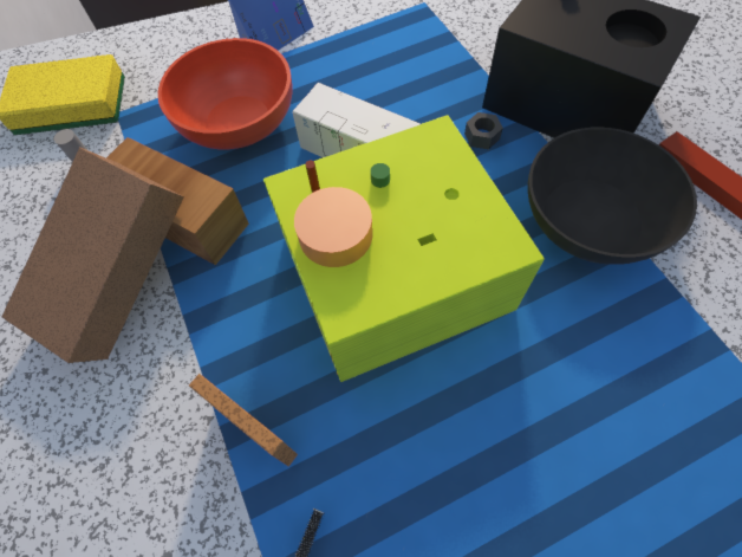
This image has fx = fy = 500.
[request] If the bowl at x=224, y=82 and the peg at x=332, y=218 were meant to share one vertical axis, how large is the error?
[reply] 189 mm
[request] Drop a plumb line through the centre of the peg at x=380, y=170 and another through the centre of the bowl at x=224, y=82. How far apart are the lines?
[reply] 175 mm
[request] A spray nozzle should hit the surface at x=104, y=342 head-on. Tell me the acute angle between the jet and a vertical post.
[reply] 90 degrees
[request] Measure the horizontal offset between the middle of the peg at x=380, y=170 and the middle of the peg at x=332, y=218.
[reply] 48 mm
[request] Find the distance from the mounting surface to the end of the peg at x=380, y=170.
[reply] 9 mm
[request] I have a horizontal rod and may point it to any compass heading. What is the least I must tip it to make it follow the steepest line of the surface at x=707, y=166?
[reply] 0 degrees
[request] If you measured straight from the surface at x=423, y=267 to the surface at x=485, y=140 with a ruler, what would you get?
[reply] 172 mm
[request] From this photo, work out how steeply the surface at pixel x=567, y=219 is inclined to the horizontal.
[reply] 0 degrees
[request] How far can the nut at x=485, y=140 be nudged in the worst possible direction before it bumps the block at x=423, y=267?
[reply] 45 mm
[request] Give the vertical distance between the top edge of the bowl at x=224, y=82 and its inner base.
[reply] 39 mm
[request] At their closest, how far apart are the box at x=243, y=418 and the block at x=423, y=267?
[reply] 51 mm
